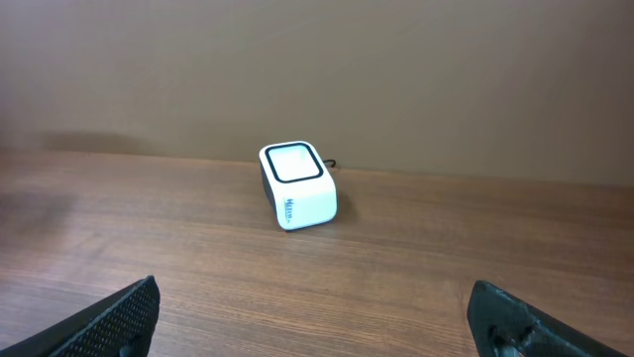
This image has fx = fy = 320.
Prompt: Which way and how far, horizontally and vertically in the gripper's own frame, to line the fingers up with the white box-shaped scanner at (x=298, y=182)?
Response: The sideways and vertical offset from the gripper's axis to the white box-shaped scanner at (x=298, y=182) is 2.3 cm left and 12.0 cm down.

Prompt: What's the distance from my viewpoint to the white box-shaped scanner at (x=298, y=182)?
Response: The distance between the camera and the white box-shaped scanner at (x=298, y=182) comes out to 44.5 cm.

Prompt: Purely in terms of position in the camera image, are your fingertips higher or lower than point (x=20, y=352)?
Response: The fingertips are higher in the camera image.

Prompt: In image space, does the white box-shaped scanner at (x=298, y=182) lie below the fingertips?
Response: No.

